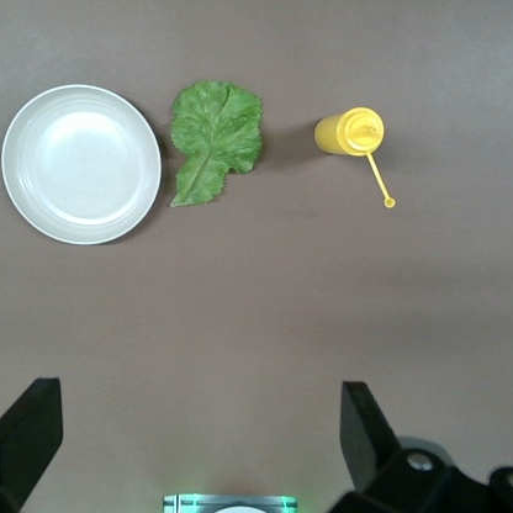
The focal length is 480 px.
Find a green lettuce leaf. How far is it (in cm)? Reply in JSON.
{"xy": [216, 112], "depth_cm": 58.7}
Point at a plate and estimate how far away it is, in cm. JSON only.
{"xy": [79, 152], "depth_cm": 61.0}
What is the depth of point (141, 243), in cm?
63.5
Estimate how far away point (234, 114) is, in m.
0.586
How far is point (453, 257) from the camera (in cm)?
63.5
